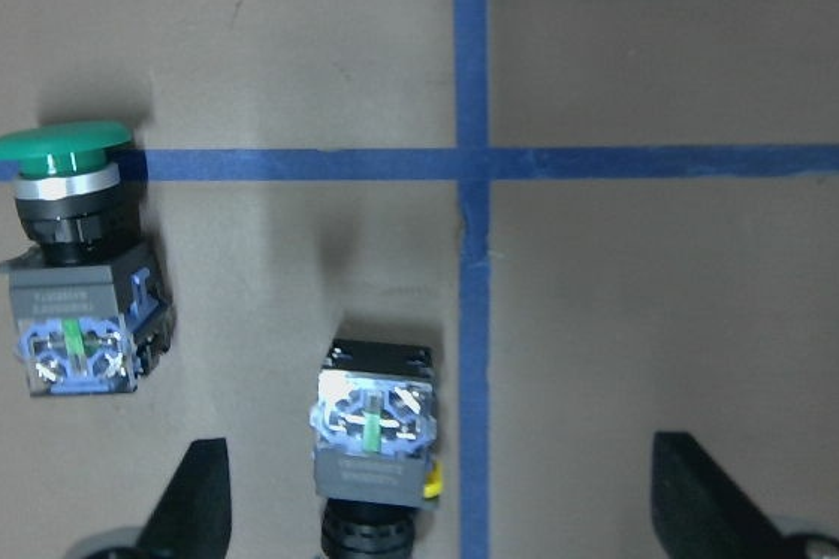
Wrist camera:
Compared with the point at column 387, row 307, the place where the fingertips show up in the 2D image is lower.
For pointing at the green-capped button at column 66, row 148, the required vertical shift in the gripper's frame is up.
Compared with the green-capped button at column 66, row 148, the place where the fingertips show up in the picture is lower.
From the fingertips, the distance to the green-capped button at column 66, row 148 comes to 127 millimeters.
